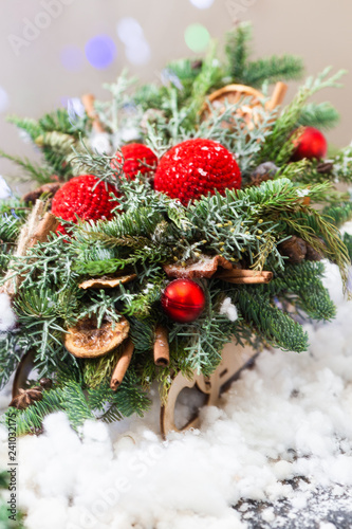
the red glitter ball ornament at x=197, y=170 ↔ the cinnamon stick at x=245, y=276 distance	9.7cm
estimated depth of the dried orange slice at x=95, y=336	57.4cm
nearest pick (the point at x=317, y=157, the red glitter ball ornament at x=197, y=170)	The red glitter ball ornament at x=197, y=170
